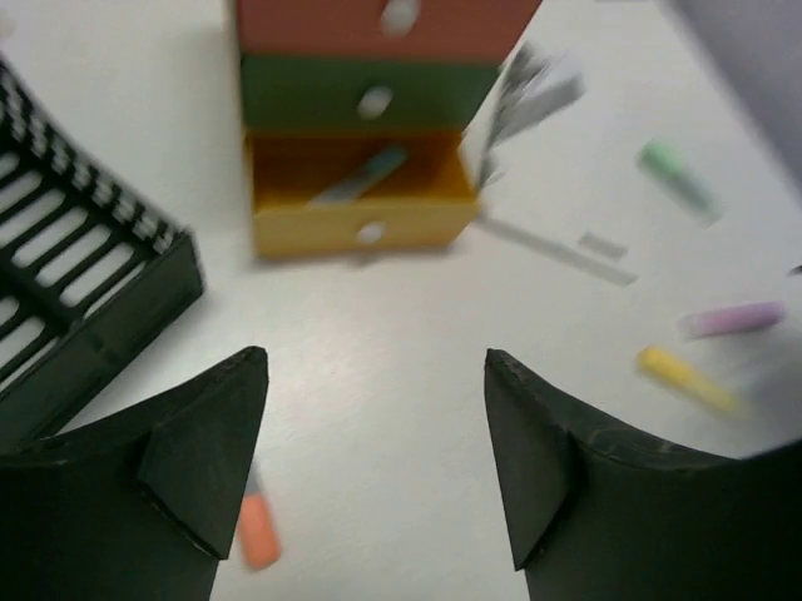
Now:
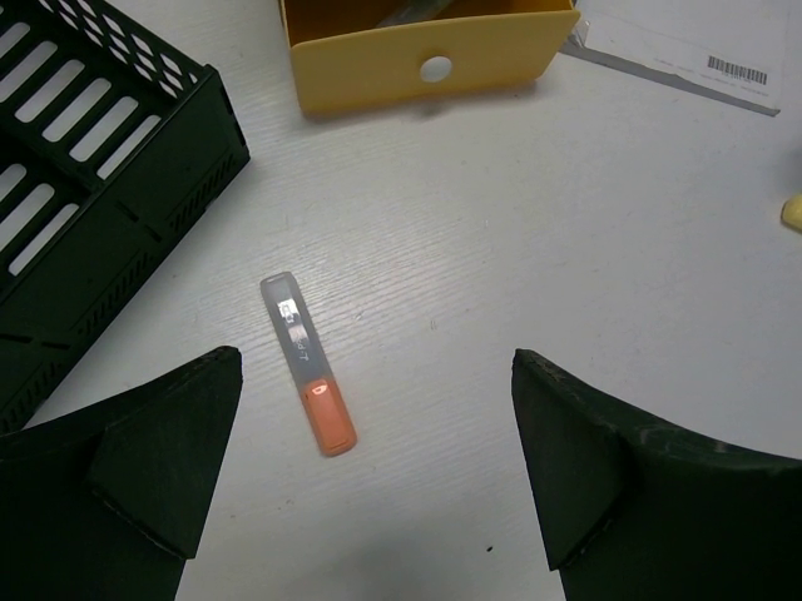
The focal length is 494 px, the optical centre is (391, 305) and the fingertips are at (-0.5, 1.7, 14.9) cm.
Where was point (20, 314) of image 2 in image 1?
out of view
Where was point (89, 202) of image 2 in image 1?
[71, 333]
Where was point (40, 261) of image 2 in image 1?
[18, 385]
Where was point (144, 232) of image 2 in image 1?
[106, 353]
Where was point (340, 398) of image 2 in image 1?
[270, 512]
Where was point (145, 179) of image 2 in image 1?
[120, 314]
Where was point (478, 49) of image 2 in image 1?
[403, 222]
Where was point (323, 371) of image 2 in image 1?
[256, 486]
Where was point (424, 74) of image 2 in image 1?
[360, 237]
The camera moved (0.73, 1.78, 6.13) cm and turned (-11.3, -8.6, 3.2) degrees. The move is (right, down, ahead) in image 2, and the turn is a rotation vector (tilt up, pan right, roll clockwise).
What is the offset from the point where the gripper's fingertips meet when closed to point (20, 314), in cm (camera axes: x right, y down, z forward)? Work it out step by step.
In image 1: out of view, so can't triangulate
Estimated depth ≈ 23.3 cm
Right of the camera ≈ -17.8 cm
Down from the camera ≈ 0.5 cm
From the fingertips = (right, down, depth) - fingertips = (-17.8, 0.5, 23.3) - (-0.5, 1.7, 14.9) = (-17.3, -1.2, 8.4) cm
Between the fingers? no
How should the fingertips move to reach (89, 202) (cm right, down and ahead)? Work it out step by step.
In image 1: (71, 333)
Lens distortion: small
With the camera's turn undone = (71, 333) rotated by (11.3, 8.6, -3.2) degrees = (166, 251)
Parallax in x = 166 - 89 = 77 px
Pixels from centre = 166 - 391 = -225 px
Depth = (focal length * move right - pixels from centre * move ahead) / parallax = (494 * 0.73 - (-225) * 6.13) / 77 = (360.62 - (-1379.25)) / 77 = 1739.87 / 77 = 22.6 cm
Right of the camera ≈ -14.0 cm
Down from the camera ≈ -4.8 cm
From the fingertips = (right, down, depth) - fingertips = (-14.0, -4.8, 22.6) - (-0.5, 1.7, 14.9) = (-13.5, -6.5, 7.7) cm
Between the fingers? no
